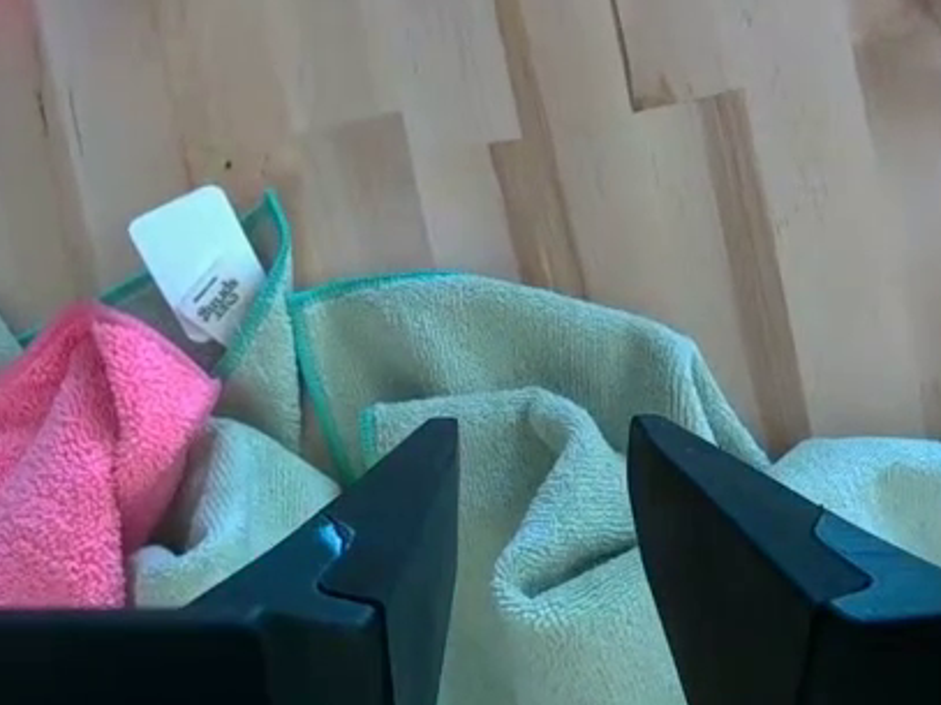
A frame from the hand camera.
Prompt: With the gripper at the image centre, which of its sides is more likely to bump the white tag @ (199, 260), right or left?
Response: Left.

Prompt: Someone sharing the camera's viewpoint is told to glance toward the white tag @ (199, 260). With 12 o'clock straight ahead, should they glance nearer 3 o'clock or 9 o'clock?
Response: 9 o'clock.

